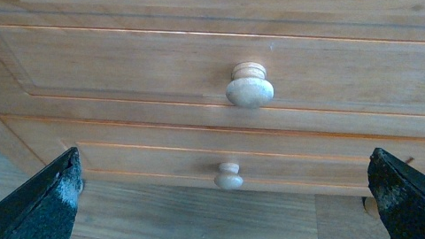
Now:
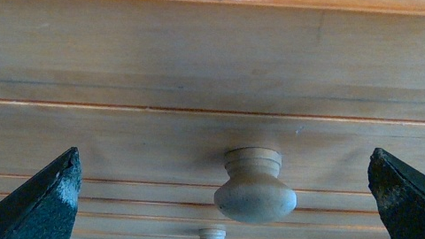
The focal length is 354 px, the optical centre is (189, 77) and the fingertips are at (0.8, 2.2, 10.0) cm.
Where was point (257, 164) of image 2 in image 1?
[250, 70]
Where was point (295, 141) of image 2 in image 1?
[272, 55]
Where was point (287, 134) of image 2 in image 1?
[266, 49]
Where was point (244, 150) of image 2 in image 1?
[242, 63]
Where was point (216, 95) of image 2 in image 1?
[224, 20]
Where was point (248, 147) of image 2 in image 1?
[244, 62]
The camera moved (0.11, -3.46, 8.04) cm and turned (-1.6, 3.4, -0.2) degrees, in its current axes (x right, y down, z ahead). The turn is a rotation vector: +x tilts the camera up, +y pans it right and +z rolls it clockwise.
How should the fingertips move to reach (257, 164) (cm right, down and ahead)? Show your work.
In image 1: (250, 70)
Lens distortion: small
Without the rotation = (250, 70) rotated by (1.6, -3.4, 0.2) degrees = (229, 60)
Shift in y = 60 − 164 = -104 px
Pixels from centre = 60 − 77 = -17 px
Depth = (focal length × move down − pixels from centre × move ahead) ÷ shift = (354 × (-3.46) − (-17) × 8.04) ÷ (-104) = (-1224.84 − (-136.68)) ÷ (-104) = -1088.16 ÷ (-104) = 10.5 cm
Right of the camera = (x − centre x) × depth ÷ focal length = (257 − 189) × 10.5 ÷ 354 = 2.0 cm
Down from the camera = (y − centre y) × depth ÷ focal length = (164 − 77) × 10.5 ÷ 354 = 2.6 cm
From the fingertips = (right, down, depth) − fingertips = (2.0, 2.6, 10.5) − (0.8, 2.2, 10.0) = (1.2, 0.4, 0.5) cm
Between the fingers? yes
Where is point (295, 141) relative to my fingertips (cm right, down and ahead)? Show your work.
In image 1: (272, 55)
Lens distortion: small
Without the rotation = (272, 55) rotated by (1.6, -3.4, 0.2) degrees = (250, 46)
Shift in y = 46 − 141 = -95 px
Pixels from centre = 46 − 77 = -31 px
Depth = (focal length × move down − pixels from centre × move ahead) ÷ shift = (354 × (-3.46) − (-31) × 8.04) ÷ (-95) = (-1224.84 − (-249.24)) ÷ (-95) = -975.6 ÷ (-95) = 10.3 cm
Right of the camera = (x − centre x) × depth ÷ focal length = (295 − 189) × 10.3 ÷ 354 = 3.1 cm
Down from the camera = (y − centre y) × depth ÷ focal length = (141 − 77) × 10.3 ÷ 354 = 1.9 cm
From the fingertips = (right, down, depth) − fingertips = (3.1, 1.9, 10.3) − (0.8, 2.2, 10.0) = (2.3, -0.3, 0.3) cm
Between the fingers? maybe
